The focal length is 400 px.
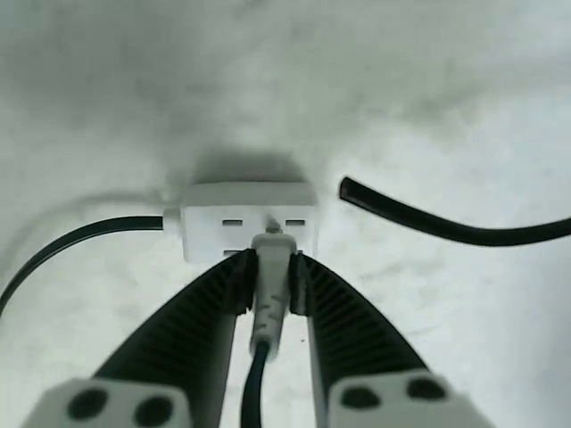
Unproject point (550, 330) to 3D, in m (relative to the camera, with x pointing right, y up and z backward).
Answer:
(0.121, -0.055, -0.190)

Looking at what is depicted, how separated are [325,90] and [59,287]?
130 millimetres

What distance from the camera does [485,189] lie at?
158 millimetres

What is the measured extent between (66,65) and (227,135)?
55mm

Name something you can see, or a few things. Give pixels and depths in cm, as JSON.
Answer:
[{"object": "white outlet block", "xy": [247, 224], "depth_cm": 13.8}, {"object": "white two-prong plug", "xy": [268, 277], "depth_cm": 12.6}]

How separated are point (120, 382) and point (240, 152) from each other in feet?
0.289

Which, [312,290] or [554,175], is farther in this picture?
[554,175]

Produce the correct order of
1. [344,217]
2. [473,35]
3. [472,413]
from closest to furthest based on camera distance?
[472,413] → [473,35] → [344,217]

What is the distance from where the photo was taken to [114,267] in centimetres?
16.1

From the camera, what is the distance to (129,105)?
0.137 meters

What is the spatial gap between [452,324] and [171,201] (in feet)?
0.442

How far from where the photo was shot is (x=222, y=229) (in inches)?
5.42

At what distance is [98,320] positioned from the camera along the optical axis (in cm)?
17.1

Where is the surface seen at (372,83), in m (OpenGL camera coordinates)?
(0.027, 0.045, -0.139)

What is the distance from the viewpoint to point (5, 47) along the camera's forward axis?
0.419ft

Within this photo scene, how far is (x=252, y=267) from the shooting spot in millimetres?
124

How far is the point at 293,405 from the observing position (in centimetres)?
19.8

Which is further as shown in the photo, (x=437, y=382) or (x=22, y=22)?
(x=22, y=22)
